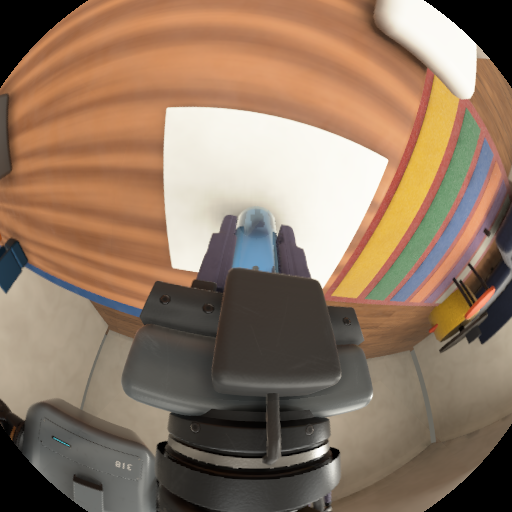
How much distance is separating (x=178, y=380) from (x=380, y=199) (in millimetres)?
212

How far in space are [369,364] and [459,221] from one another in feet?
10.516

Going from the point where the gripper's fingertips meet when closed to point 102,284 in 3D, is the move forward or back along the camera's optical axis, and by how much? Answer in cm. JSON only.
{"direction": "forward", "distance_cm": 9.8}

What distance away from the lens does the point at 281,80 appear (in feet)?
0.307

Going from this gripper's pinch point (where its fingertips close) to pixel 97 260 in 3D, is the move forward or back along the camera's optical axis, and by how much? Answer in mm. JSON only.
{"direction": "forward", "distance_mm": 59}

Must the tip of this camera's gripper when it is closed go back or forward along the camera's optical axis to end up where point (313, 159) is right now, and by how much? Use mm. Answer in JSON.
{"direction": "back", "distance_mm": 24}

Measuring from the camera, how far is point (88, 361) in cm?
152.5

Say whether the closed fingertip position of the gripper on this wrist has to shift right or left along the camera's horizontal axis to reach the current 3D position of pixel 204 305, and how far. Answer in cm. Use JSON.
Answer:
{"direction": "left", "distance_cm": 2.0}

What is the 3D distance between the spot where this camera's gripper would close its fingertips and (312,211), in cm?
5.8

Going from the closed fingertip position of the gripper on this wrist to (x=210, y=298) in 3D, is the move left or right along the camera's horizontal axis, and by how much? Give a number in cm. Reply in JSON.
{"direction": "left", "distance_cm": 1.8}

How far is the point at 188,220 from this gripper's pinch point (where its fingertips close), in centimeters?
7.1

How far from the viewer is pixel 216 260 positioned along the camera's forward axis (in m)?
0.101

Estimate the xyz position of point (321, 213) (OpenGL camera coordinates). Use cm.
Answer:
(6.2, 4.0, -16.5)

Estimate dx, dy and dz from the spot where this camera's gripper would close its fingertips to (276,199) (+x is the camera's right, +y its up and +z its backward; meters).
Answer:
(0.018, 0.031, -0.001)

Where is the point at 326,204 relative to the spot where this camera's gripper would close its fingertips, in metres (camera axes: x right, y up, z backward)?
(0.065, 0.029, -0.002)

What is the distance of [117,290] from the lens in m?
0.263

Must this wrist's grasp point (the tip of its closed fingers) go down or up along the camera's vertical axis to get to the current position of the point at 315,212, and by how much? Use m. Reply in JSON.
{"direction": "up", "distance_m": 0.022}

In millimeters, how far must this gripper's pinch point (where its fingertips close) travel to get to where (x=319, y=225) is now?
66

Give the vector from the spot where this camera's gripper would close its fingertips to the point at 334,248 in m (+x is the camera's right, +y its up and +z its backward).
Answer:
(0.087, -0.011, -0.034)

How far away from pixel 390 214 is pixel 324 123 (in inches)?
43.83
